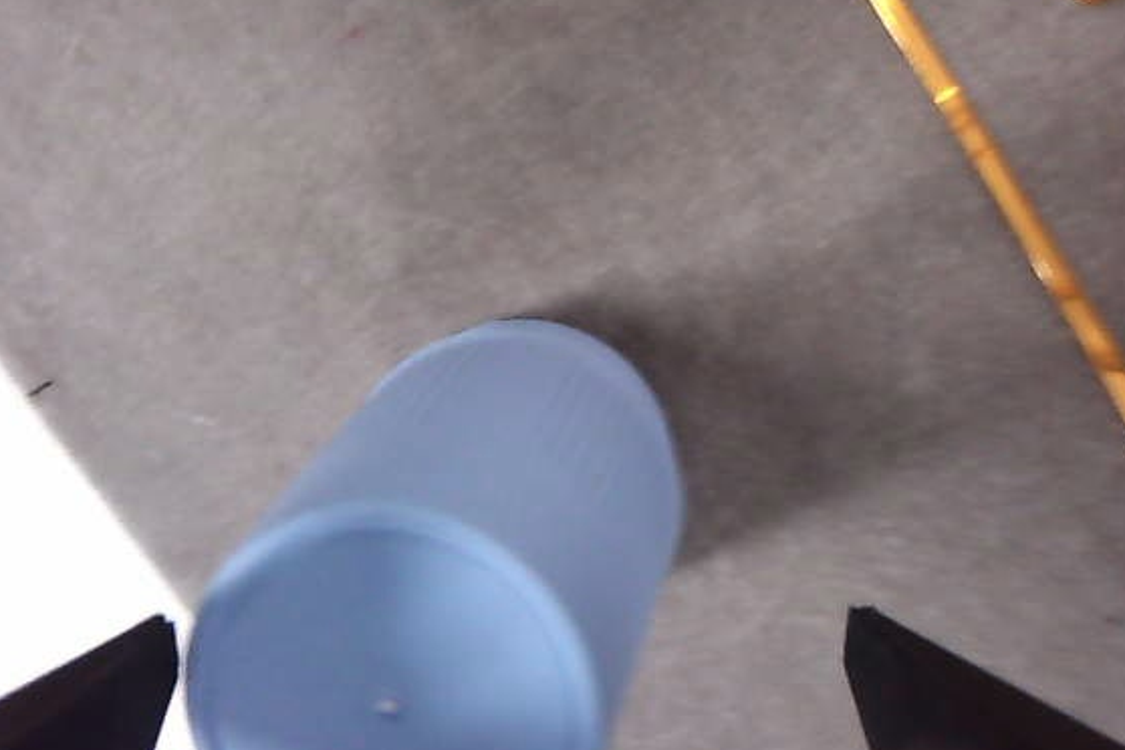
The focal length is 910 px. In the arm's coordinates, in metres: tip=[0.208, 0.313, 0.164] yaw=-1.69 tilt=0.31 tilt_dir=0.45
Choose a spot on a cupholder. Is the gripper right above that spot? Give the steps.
Cupholder: pixel (474, 486)
Spot straight below the gripper: (517, 641)
Gap right in the picture ~ -0.007 m
Gap up in the picture ~ 0.019 m
Picture right, in the arm's axes = (cos(yaw), sin(yaw)) = (cos(-1.69), sin(-1.69)) = (-0.119, -0.993)
Picture up, in the arm's axes = (-sin(yaw), cos(yaw)) = (0.993, -0.119)
Move = gap right * picture right + gap up * picture up = -0.007 * (-0.119, -0.993) + 0.019 * (0.993, -0.119) = (0.020, 0.005) m
Target = tip + move = (0.208, 0.313) + (0.020, 0.005) = (0.228, 0.318) m
Length of the move = sqrt(0.020**2 + 0.005**2) = 0.021 m
Lined up (within 0.02 m)? 0.021 >= 0.02, so no
